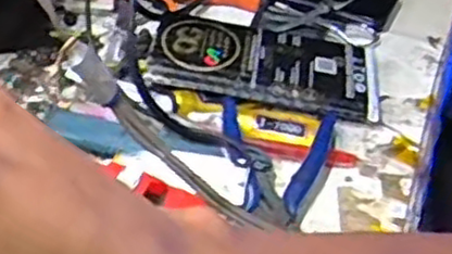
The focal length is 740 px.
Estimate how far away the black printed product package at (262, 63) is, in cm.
54.5
